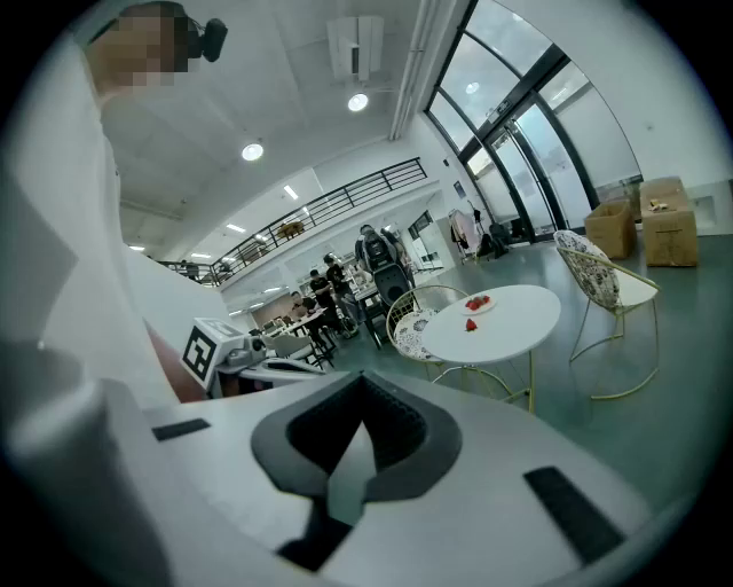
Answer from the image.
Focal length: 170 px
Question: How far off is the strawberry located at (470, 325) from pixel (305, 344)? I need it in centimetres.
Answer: It's about 196.9 centimetres.

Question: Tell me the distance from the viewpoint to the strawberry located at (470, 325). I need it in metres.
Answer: Roughly 0.518 metres from the viewpoint.

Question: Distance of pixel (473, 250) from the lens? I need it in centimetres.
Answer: 402.8 centimetres, roughly.

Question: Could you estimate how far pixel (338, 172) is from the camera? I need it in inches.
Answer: That's 187.4 inches.

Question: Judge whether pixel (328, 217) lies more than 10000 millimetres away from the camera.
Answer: No

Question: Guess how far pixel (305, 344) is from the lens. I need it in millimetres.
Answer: That's 2052 millimetres.

